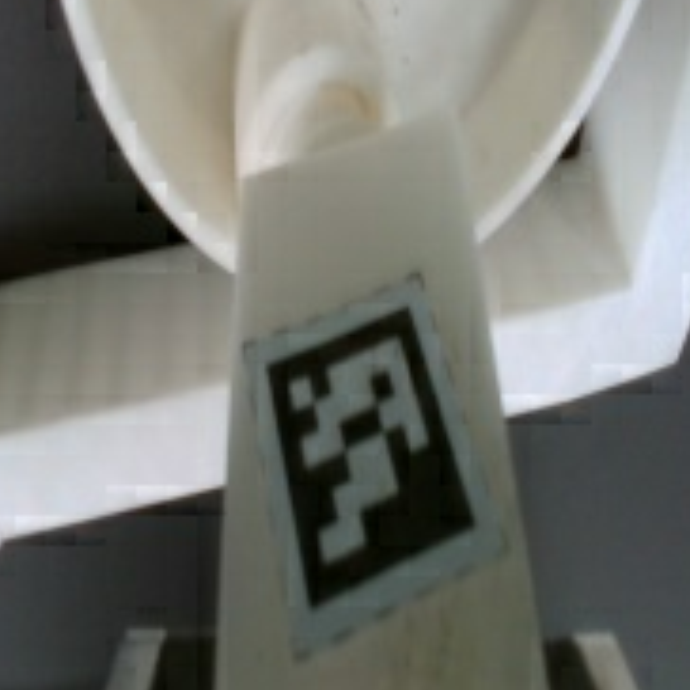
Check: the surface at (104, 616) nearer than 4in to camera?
No

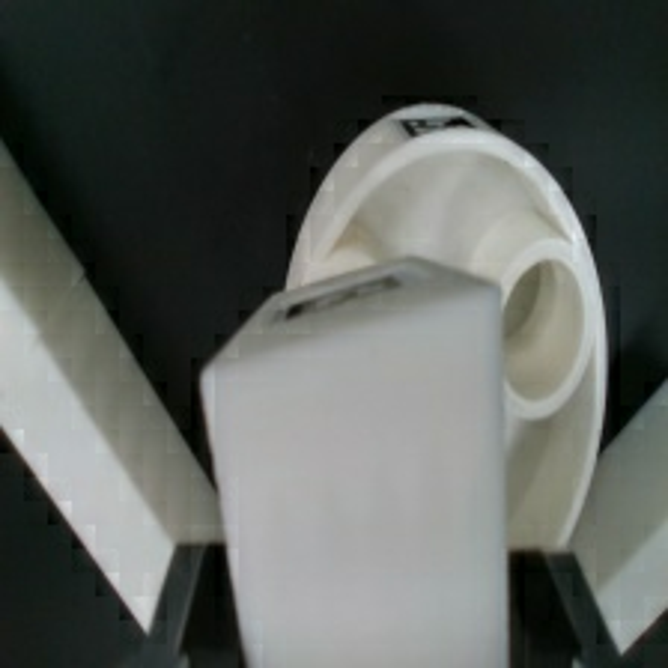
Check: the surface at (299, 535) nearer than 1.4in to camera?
No

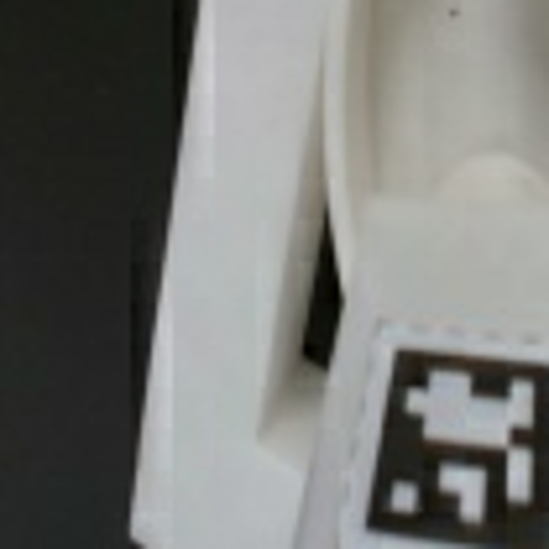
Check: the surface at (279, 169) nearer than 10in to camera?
Yes

